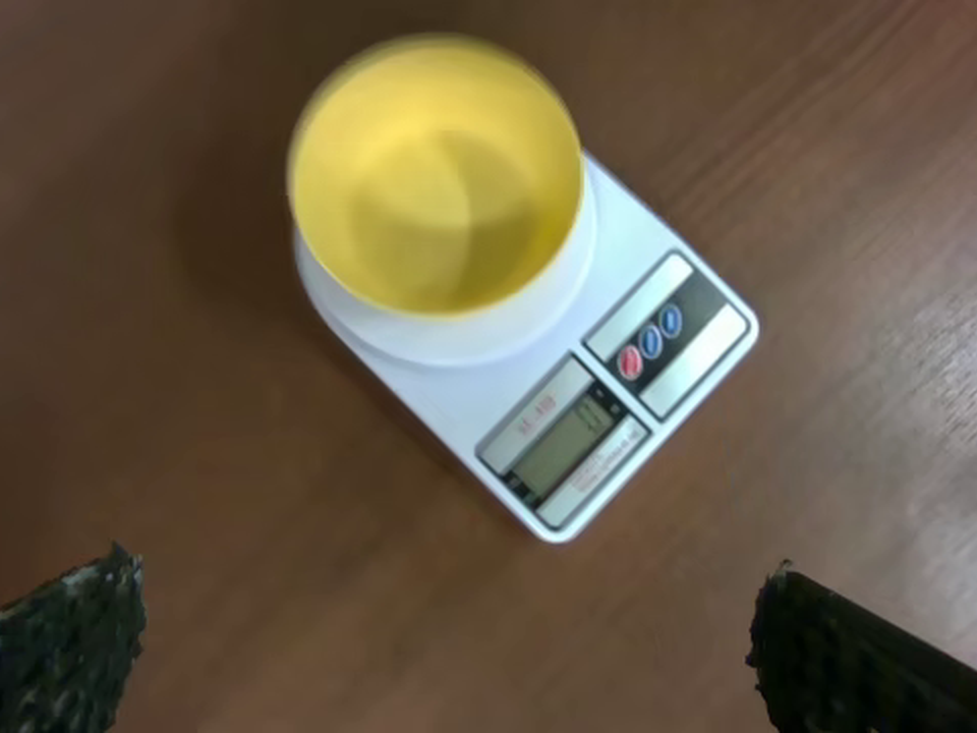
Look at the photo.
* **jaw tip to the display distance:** 23 centimeters.
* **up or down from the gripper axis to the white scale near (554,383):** Down.
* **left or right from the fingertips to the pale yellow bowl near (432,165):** Left.
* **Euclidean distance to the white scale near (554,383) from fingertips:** 23 centimeters.
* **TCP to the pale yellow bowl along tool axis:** 26 centimeters.
